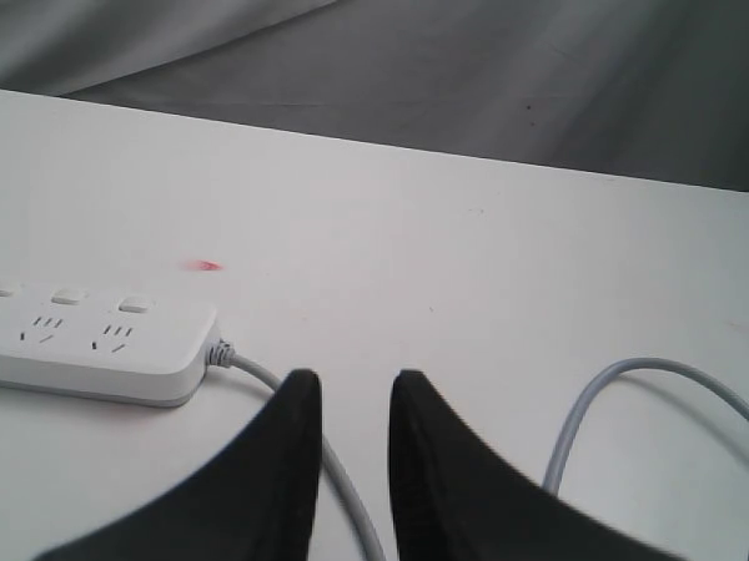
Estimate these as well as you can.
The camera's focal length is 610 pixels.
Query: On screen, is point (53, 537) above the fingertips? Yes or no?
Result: No
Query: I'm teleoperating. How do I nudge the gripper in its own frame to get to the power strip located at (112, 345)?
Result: Left 13.2 centimeters, then down 8.6 centimeters, then forward 21.4 centimeters
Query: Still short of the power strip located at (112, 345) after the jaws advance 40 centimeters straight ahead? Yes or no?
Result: No
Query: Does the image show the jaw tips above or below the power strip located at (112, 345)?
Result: Below
